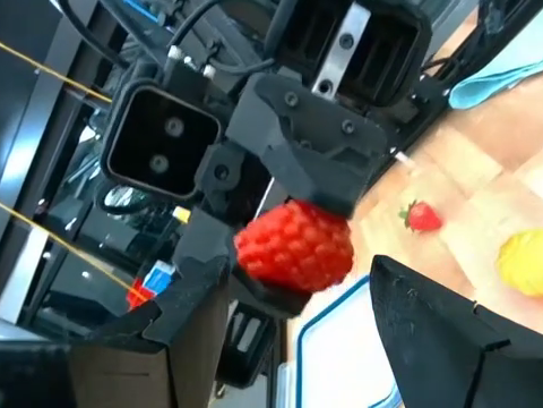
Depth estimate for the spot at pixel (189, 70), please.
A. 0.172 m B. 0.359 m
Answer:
A
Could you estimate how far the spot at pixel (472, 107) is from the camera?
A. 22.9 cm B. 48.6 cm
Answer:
B
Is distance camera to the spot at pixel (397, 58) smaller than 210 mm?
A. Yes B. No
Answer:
A
